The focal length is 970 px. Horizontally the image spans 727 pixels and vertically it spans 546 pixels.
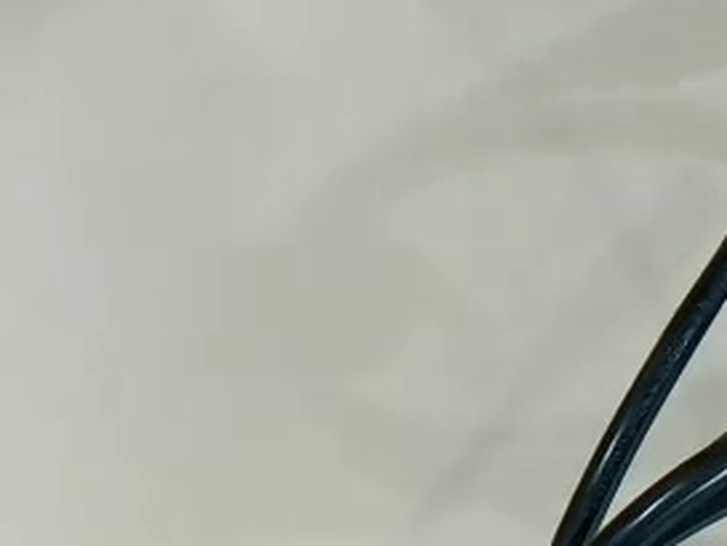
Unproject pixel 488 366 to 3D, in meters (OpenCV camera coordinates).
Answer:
(0.036, 0.027, 0.280)

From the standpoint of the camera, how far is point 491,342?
0.913ft

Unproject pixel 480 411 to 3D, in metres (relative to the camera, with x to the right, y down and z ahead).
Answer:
(0.034, 0.041, 0.282)

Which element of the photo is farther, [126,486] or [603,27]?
[126,486]

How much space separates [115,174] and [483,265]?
114 mm

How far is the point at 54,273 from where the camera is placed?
297 millimetres

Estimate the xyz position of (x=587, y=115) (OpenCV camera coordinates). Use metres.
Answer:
(0.061, -0.045, 0.264)

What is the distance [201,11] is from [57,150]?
6.1 centimetres

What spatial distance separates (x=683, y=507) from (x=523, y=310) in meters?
0.15

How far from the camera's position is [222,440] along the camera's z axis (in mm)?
297

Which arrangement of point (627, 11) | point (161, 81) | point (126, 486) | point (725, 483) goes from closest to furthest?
point (725, 483) → point (627, 11) → point (161, 81) → point (126, 486)

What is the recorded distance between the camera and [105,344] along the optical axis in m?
0.30

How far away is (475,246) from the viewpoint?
0.28 meters

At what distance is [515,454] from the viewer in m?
0.28

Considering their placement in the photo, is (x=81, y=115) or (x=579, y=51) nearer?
(x=579, y=51)

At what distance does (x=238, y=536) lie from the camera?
0.30 meters

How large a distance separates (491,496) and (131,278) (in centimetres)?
12.9

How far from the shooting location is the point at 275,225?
28.3 cm

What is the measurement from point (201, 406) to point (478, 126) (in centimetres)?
11.9

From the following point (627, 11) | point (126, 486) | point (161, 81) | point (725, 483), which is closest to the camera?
point (725, 483)

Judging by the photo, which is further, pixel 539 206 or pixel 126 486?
pixel 126 486

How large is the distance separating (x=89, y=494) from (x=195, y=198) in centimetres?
10.4

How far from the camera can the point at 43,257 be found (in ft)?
0.97
